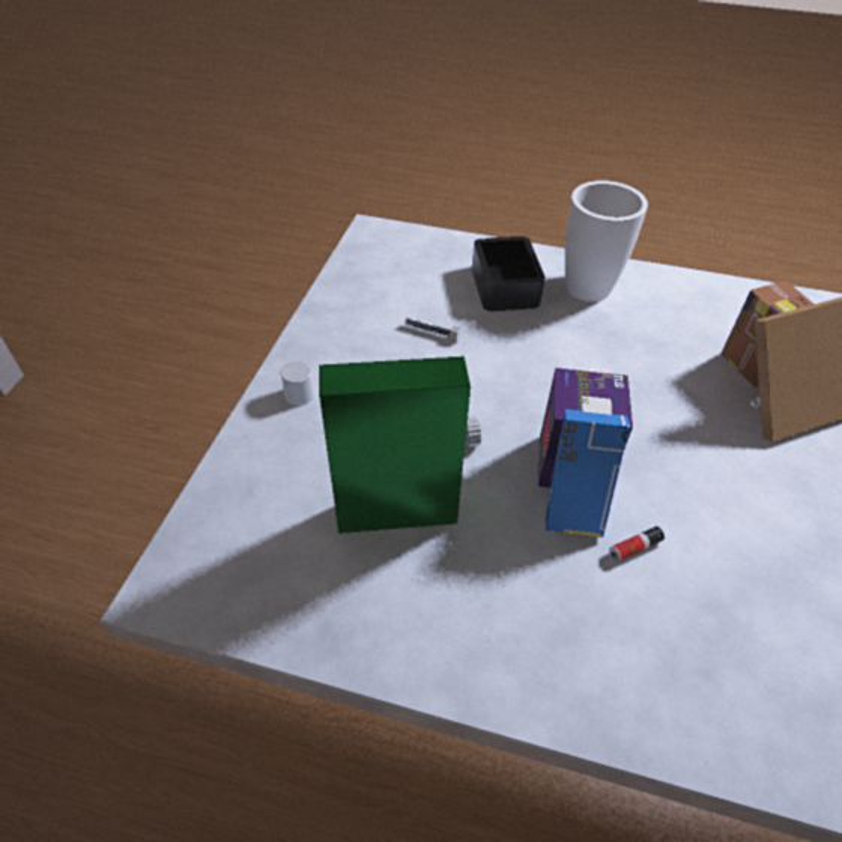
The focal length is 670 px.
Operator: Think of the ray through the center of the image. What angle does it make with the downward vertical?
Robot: about 42°
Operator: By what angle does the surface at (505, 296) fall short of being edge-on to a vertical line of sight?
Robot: about 0°
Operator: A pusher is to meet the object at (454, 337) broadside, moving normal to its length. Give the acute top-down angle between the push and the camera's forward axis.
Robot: about 23°
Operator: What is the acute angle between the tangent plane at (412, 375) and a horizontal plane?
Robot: about 0°
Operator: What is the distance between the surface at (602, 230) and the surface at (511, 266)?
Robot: about 14.6 centimetres
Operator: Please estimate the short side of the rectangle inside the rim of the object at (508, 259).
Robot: about 5.6 centimetres
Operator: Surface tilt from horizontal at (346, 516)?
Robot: about 90°
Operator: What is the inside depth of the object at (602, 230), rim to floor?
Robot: about 11.9 centimetres
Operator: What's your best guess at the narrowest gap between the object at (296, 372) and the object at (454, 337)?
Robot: about 14.0 centimetres
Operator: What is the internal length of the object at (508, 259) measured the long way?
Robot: about 8.0 centimetres
